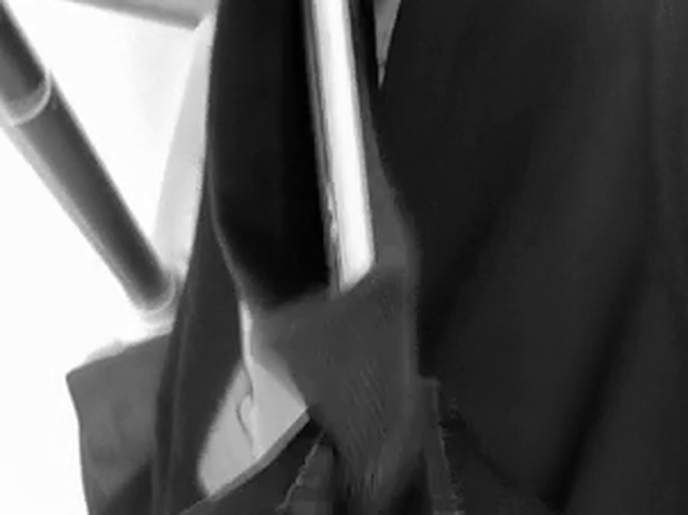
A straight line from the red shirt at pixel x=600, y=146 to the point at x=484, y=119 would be 44 millimetres long.
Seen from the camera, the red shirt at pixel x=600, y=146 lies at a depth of 189 millimetres.
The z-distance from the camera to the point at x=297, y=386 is 123 millimetres.
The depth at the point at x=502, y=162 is 223 millimetres.
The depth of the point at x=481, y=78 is 224 millimetres.
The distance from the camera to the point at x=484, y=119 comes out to 226 millimetres.
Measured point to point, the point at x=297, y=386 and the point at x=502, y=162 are 118 millimetres apart.
